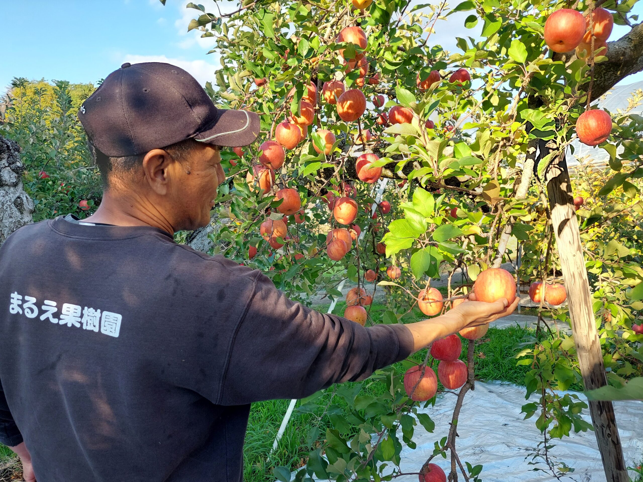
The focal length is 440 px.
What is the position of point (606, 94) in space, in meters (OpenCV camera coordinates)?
(1.32, -0.68, 2.06)

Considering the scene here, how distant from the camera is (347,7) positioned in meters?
1.32

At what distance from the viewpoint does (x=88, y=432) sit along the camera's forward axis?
798mm

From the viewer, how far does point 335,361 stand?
0.83 m

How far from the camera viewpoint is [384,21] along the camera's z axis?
1.37 m

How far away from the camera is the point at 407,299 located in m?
3.06

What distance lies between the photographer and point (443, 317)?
1.02 m

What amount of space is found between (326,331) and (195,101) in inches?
21.2

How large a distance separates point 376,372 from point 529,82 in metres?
0.98

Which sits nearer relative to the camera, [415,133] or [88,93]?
[415,133]

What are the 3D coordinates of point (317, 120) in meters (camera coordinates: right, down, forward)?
(-0.02, -0.49, 1.83)

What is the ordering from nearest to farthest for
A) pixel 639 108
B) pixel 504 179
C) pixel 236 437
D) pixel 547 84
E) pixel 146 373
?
pixel 146 373, pixel 236 437, pixel 547 84, pixel 504 179, pixel 639 108

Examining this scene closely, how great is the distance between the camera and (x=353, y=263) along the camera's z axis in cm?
186

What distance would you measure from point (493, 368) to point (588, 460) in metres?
1.42

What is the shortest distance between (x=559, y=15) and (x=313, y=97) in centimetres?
81

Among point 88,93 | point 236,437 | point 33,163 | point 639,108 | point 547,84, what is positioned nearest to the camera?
point 236,437

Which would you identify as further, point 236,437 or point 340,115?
point 340,115

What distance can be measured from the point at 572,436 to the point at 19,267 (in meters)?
3.42

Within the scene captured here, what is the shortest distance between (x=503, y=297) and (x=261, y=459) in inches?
95.8

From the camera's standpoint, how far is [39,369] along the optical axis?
842 millimetres

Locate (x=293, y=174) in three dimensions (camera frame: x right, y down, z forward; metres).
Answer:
(-0.13, -0.30, 2.02)

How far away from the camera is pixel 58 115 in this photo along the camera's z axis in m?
5.82
